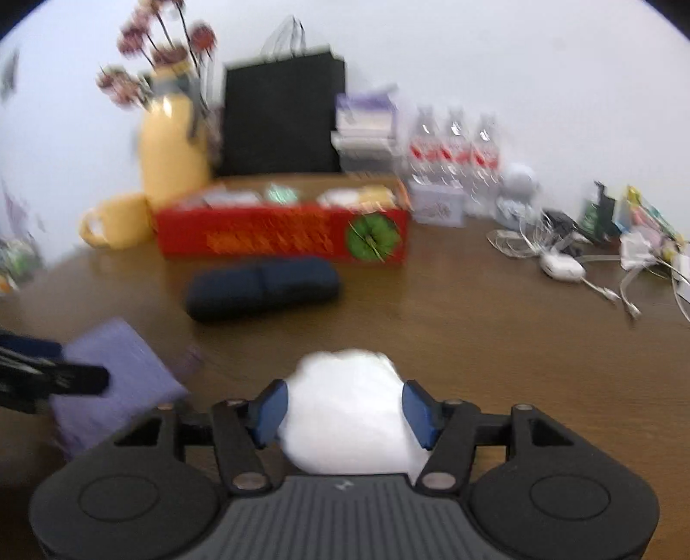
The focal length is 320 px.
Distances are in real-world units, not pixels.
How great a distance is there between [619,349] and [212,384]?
0.344 m

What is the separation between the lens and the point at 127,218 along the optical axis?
1.478ft

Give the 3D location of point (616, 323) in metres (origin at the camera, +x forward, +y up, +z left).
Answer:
(0.252, -0.039, -0.292)

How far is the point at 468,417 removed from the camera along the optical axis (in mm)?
80

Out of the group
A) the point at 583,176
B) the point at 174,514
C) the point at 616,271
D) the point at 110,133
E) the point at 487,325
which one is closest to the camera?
the point at 174,514

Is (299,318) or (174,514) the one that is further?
(299,318)

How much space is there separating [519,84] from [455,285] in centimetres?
50.1

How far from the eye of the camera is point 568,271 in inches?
13.26

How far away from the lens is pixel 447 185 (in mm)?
588

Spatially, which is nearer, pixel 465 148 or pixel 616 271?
pixel 616 271

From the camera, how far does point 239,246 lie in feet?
1.190

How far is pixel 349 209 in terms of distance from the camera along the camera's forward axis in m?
0.330

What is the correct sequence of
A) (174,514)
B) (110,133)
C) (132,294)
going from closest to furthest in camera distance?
(174,514) → (132,294) → (110,133)

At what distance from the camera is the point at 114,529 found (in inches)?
1.18

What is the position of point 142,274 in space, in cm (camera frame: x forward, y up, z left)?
(34.4, 1.2, 25.1)

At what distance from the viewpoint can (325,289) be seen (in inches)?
10.66

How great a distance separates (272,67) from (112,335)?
548 millimetres

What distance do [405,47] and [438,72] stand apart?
0.282ft

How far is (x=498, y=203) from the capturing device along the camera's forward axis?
588mm

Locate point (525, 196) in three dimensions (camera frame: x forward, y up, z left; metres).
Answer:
(0.544, 0.169, -0.350)

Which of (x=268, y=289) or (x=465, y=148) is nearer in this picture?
(x=268, y=289)

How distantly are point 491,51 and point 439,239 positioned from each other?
1.439 feet

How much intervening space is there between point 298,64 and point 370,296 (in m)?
0.479
